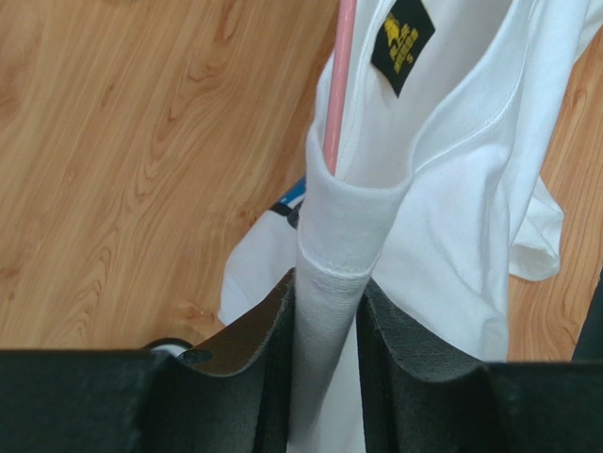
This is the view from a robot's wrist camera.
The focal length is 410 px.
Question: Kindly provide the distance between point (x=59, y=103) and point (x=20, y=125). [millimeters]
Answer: 43

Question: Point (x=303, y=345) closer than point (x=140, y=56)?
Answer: Yes.

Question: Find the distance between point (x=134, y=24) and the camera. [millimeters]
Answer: 389

